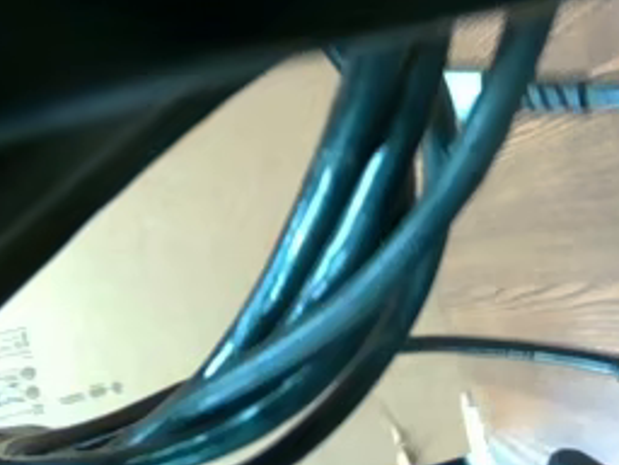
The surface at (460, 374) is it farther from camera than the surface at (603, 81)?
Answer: yes
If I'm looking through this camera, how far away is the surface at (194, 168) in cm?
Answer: 102.6 centimeters, roughly.
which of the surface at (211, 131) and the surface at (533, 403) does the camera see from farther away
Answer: the surface at (211, 131)
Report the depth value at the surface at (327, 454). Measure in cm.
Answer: Around 100.1 centimeters.
